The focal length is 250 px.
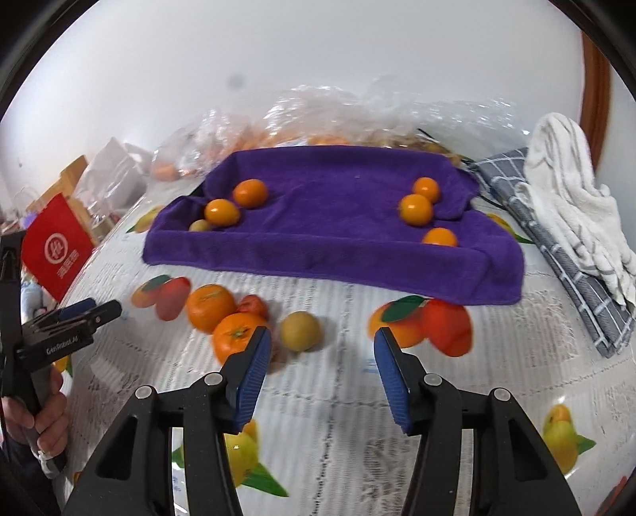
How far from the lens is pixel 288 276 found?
210mm

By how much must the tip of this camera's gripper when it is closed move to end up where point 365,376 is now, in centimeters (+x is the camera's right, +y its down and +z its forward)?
(2.7, 3.4, 2.1)

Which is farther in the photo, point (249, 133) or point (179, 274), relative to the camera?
point (249, 133)

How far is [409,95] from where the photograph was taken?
295 mm

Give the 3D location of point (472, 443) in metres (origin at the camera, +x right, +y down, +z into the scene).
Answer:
(0.096, 0.111, 0.105)

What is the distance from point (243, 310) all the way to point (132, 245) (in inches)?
9.76

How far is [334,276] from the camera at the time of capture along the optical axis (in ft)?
0.661

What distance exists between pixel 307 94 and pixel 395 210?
272mm

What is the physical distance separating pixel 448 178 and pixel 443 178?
0.038 ft

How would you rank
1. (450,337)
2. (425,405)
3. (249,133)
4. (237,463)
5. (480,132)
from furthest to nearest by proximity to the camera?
(249,133) → (480,132) → (450,337) → (237,463) → (425,405)

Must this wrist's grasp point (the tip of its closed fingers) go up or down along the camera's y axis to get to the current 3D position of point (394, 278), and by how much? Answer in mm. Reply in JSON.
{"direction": "up", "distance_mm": 30}

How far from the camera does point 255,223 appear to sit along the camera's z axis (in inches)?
10.19

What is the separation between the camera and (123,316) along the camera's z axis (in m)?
0.192

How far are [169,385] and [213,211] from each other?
0.607 ft

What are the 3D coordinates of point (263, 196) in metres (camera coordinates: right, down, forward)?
(-0.071, -0.088, 0.277)

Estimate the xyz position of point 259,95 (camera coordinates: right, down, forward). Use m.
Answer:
(-0.125, -0.347, 0.382)

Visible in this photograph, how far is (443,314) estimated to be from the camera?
174 mm

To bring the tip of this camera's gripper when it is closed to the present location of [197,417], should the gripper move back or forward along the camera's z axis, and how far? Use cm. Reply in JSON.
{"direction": "back", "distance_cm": 7.7}

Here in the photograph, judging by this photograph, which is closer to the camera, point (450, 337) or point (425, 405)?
point (425, 405)

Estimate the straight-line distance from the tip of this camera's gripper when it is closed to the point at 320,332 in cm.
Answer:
4.5

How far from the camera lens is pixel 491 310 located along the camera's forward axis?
169 millimetres

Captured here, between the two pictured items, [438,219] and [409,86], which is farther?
[409,86]

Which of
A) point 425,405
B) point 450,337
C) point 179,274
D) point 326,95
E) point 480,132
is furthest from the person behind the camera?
point 326,95

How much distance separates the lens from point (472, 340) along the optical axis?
155mm

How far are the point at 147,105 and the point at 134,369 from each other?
628 millimetres

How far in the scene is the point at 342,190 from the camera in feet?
0.960
